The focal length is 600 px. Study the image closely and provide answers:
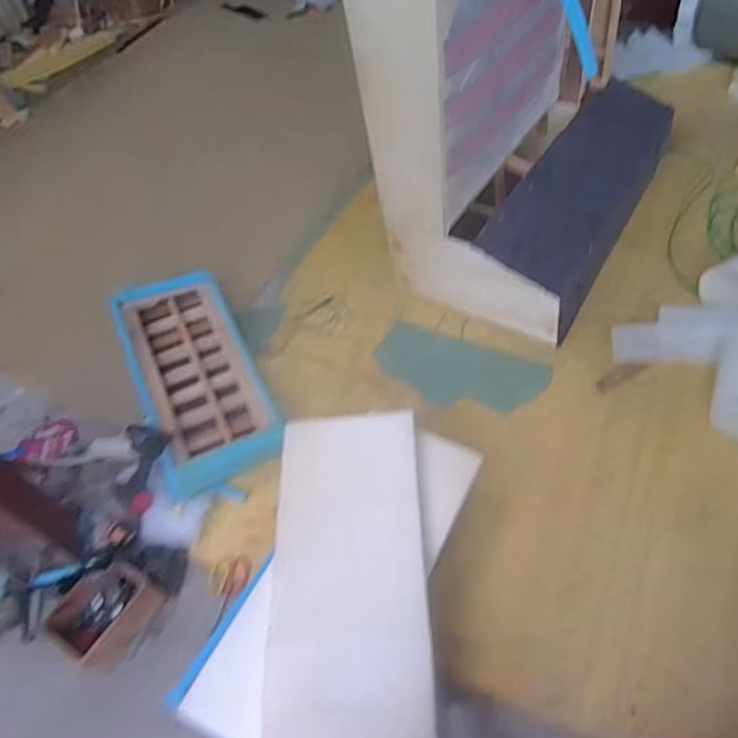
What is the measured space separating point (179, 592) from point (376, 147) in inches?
50.15

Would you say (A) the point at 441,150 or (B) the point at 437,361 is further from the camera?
(B) the point at 437,361

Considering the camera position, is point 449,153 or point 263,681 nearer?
point 263,681

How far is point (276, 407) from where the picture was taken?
182.7 cm

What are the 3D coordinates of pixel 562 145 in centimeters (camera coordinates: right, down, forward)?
(65.1, -74.8, 192.2)

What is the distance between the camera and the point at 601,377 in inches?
66.84

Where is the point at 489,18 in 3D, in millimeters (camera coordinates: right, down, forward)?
(309, -884, 1454)

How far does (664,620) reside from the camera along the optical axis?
134.9 cm

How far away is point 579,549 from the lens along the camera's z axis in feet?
4.74

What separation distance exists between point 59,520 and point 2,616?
0.24m

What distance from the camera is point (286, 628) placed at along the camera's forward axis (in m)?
1.32

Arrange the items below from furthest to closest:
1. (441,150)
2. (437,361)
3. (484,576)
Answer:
(437,361) > (441,150) > (484,576)

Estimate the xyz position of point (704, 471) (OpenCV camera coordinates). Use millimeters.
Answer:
(866, 258, 1489)

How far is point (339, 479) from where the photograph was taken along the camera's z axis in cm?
148.0

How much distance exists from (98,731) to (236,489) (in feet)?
1.93

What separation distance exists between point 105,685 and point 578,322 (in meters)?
1.57

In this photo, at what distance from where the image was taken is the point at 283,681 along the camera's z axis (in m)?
1.28

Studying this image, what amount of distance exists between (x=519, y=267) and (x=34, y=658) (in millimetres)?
1584

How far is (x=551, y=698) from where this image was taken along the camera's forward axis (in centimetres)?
128.7

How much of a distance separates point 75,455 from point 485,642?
4.166 feet

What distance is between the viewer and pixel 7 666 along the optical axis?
1550mm

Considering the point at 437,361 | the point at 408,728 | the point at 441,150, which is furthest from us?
the point at 437,361

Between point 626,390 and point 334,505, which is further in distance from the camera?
point 626,390
